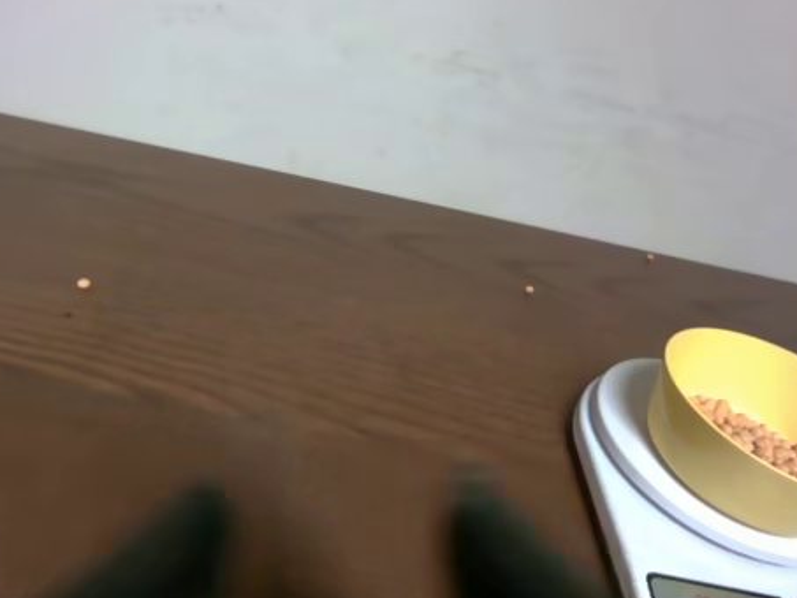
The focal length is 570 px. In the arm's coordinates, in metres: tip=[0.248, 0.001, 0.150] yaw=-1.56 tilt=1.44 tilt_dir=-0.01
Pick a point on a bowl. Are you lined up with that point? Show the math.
Bowl: at (727, 387)
Spot straight below the gripper: below the picture
Offset right in the picture ≈ 0.254 m
Offset up in the picture ≈ 0.198 m
Picture right, in the arm's axes = (cos(yaw), sin(yaw)) = (cos(-1.56), sin(-1.56)) = (0.011, -1.000)
Picture up, in the arm's axes = (-sin(yaw), cos(yaw)) = (1.000, 0.011)
Move = offset right × picture right + offset up × picture up = 0.254 × (0.011, -1.000) + 0.198 × (1.000, 0.011) = (0.201, -0.252) m
Goal = tip + move = (0.248, 0.001) + (0.201, -0.252) = (0.449, -0.251) m
Length of the move = √(0.201² + (-0.252)²) = 0.322 m
Lined up (within 0.02 m)? 0.322 ≥ 0.02, so no
